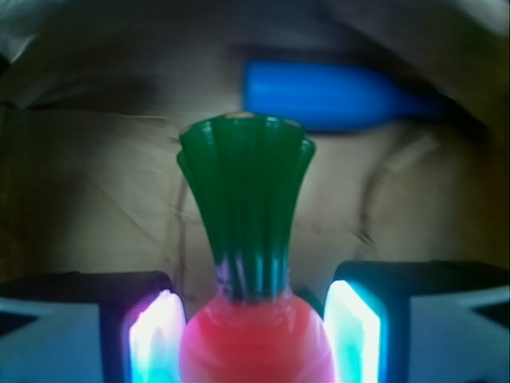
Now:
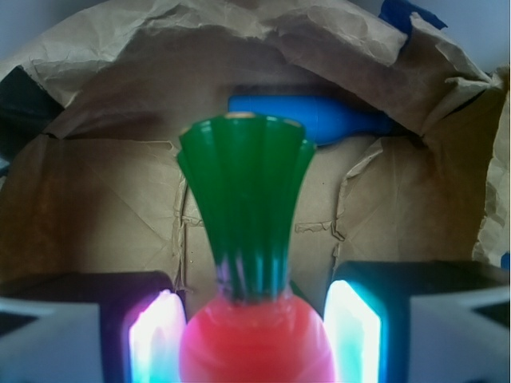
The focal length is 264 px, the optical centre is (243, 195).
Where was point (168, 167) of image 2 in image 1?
[161, 149]
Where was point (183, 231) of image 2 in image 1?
[180, 231]
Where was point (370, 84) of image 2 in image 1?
[440, 56]
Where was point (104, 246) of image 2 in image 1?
[81, 248]
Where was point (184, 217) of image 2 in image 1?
[182, 213]
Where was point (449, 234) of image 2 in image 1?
[490, 243]
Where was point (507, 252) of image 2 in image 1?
out of view
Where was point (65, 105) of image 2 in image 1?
[13, 58]
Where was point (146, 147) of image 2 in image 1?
[134, 122]
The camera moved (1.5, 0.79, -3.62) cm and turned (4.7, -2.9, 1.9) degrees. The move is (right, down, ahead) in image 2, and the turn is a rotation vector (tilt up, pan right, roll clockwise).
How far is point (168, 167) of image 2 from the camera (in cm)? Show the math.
In image 1: (161, 149)
Lens distortion: small
With the camera's turn undone = (161, 149) rotated by (-4.7, 2.9, -1.9) degrees = (175, 174)
Disparity in x = 175 - 168 = 7 px, too small to triangulate
Depth by eye ≈ 17.9 cm
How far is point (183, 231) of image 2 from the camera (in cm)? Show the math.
In image 1: (180, 231)
Lens distortion: small
With the camera's turn undone = (180, 231) rotated by (-4.7, 2.9, -1.9) degrees = (195, 255)
Disparity in y = 255 - 231 = 24 px
Pixels from centre = 255 - 195 = 60 px
Depth = (focal length × move down - pixels from centre × move ahead) / disparity = (264 × 0.79 - 60 × (-3.62)) / 24 = (208.56 - (-217.2)) / 24 = 425.76 / 24 = 17.7 cm
